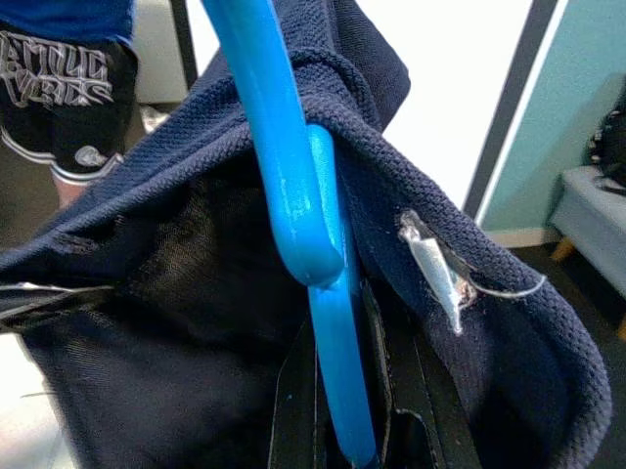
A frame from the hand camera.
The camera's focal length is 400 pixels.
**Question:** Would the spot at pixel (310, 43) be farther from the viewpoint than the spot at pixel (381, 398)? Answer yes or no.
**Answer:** Yes

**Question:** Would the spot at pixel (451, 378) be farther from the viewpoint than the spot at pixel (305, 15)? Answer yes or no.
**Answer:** No

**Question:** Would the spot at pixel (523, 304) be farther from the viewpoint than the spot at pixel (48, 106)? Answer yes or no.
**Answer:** No

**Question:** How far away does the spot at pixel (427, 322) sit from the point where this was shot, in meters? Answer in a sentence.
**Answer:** It's about 0.084 meters away.

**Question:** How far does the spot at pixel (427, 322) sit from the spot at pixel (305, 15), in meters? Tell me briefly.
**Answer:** About 0.081 meters apart.

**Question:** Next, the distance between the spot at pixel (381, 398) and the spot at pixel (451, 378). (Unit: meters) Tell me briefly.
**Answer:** Roughly 0.014 meters.

